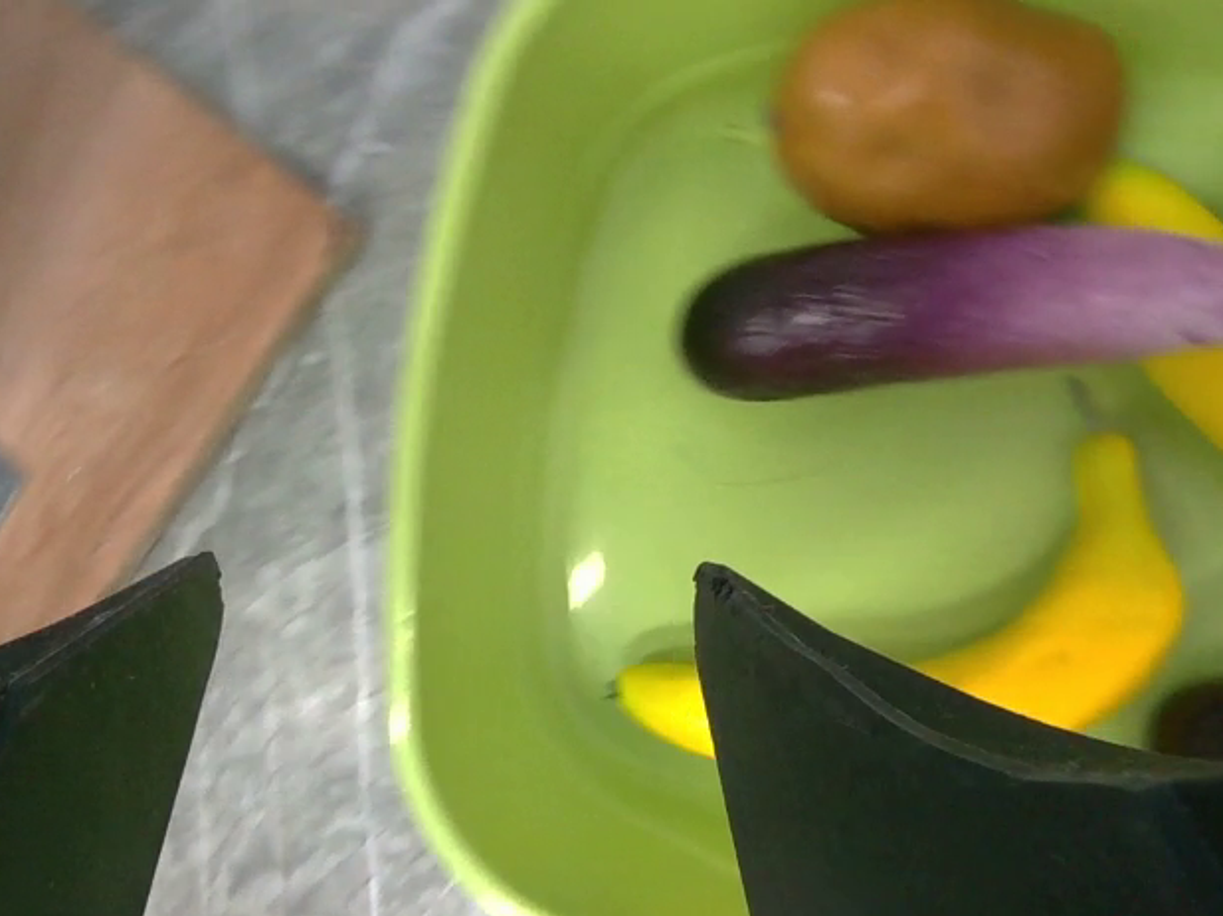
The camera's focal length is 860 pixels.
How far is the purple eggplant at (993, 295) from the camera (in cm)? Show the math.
Physical size ~ 3.5 cm
Endpoints: (987, 233), (1002, 370)
Size in pixels = sqrt((1002 - 987)**2 + (370 - 233)**2) = 138 px
Distance = focal length * physical size / size in pixels = 860 * 3.5 / 138 = 21.8 cm
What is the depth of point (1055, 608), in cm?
22.8
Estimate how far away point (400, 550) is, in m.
0.234
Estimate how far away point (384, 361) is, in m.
0.325
